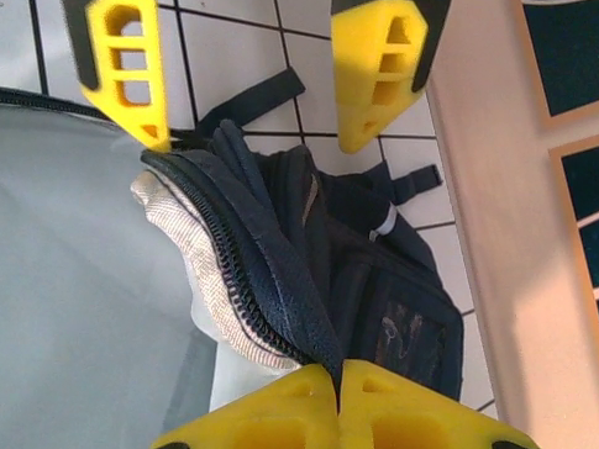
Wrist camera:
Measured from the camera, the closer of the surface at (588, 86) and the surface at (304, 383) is the surface at (304, 383).
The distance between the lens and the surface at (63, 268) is two hundred ninety-one millimetres.
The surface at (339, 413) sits seventy-one millimetres from the camera.
